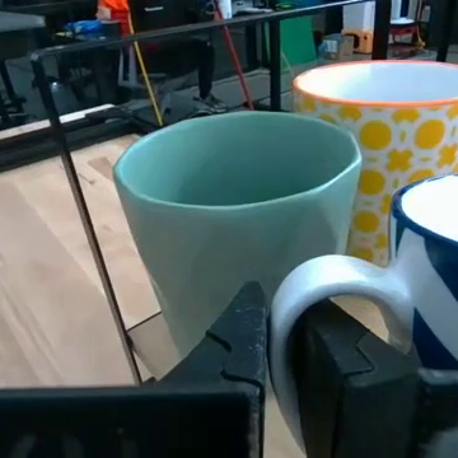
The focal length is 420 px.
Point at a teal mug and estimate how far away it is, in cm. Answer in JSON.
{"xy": [235, 182], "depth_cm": 19.0}
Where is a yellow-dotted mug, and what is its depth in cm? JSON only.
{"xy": [411, 106], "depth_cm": 15.3}
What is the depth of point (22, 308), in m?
0.301
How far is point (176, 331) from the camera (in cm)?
17.0
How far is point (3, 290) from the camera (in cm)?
32.0
